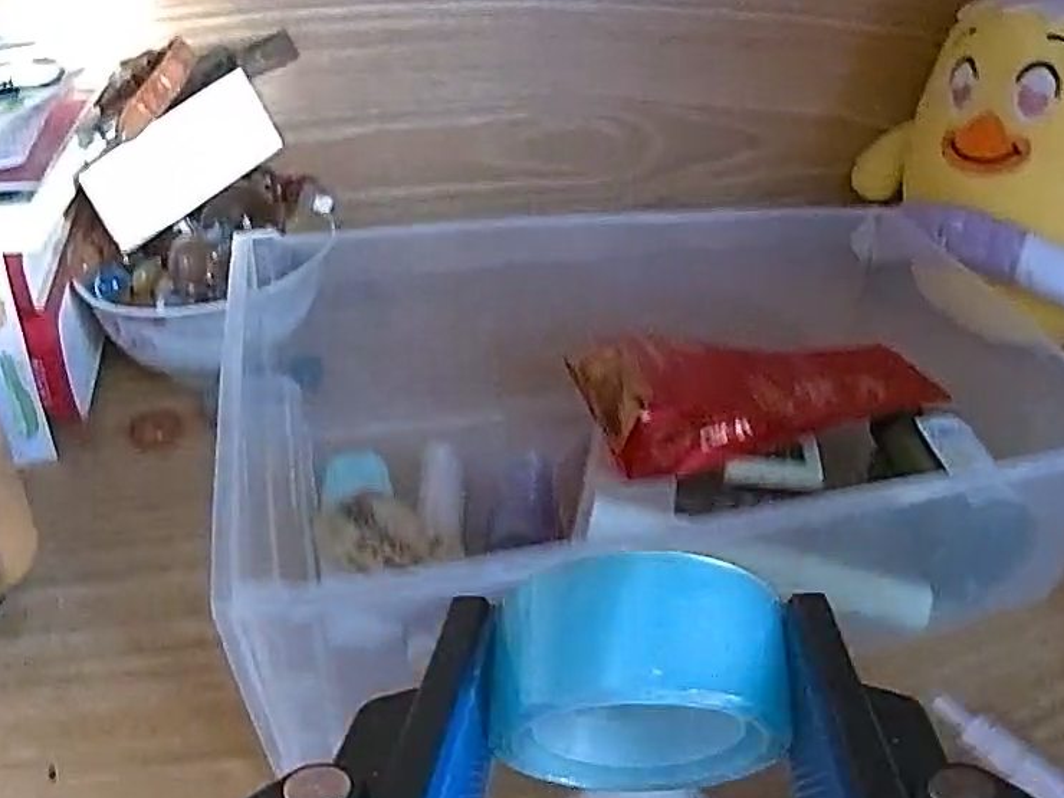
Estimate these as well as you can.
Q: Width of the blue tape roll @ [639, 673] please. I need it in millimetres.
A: about 36 millimetres
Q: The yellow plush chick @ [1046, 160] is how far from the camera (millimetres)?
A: about 348 millimetres
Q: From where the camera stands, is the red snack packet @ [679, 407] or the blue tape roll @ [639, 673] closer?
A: the blue tape roll
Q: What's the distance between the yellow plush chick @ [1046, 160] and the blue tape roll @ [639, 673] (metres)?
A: about 0.337 metres
